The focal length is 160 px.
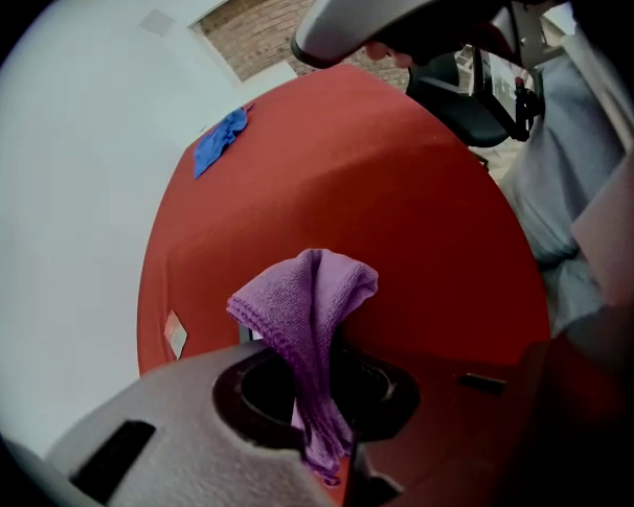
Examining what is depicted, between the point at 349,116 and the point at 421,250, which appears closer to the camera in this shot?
the point at 421,250

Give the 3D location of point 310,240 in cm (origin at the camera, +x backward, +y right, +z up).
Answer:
(-18.1, -0.8, 1.5)

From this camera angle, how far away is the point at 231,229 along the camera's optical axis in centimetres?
23.4

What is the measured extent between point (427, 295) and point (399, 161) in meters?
0.166

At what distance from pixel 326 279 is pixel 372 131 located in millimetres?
252

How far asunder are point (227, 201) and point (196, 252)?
113 mm

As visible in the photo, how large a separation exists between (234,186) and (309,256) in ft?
0.839

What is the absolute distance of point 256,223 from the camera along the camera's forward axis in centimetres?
21.9

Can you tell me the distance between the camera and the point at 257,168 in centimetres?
26.6

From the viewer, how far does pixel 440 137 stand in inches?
6.58

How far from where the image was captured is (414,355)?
113 mm

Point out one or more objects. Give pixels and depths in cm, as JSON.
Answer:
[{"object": "crumpled blue cloth", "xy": [219, 139], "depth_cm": 36.4}]

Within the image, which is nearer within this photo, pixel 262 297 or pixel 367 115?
pixel 262 297

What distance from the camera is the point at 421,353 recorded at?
0.110 metres

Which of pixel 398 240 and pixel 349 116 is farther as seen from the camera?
pixel 349 116

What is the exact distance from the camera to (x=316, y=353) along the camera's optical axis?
80 millimetres

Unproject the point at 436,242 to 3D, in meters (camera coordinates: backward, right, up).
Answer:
(-0.135, 0.118, 0.012)

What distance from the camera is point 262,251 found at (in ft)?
0.655
